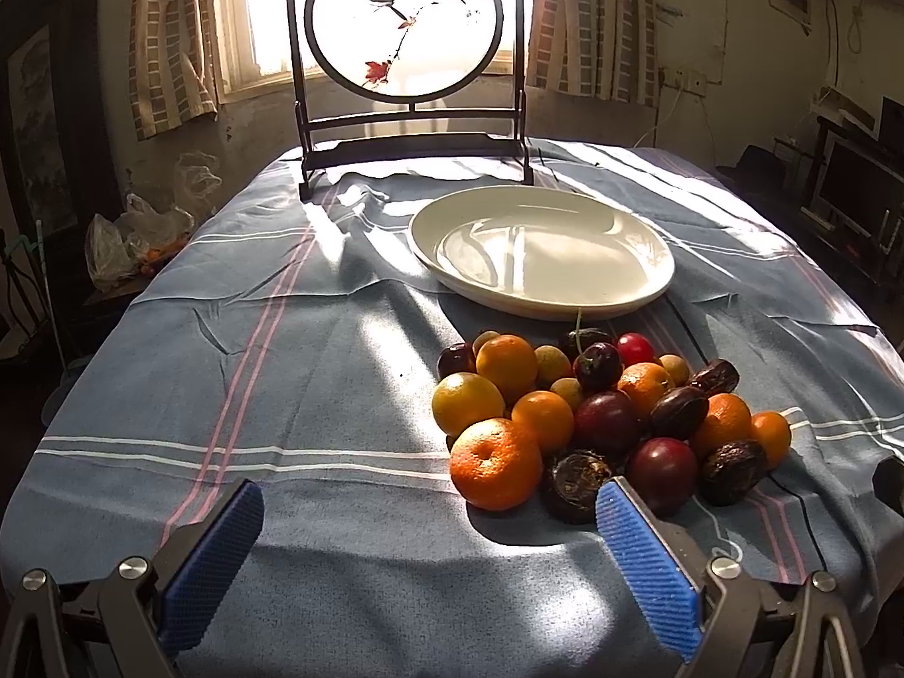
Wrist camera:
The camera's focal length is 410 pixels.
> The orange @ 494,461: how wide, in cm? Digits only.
4
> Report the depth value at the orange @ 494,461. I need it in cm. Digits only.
18
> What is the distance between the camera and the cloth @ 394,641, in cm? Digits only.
14
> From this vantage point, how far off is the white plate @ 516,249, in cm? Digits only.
39
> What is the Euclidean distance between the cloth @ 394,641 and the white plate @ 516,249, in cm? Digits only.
36
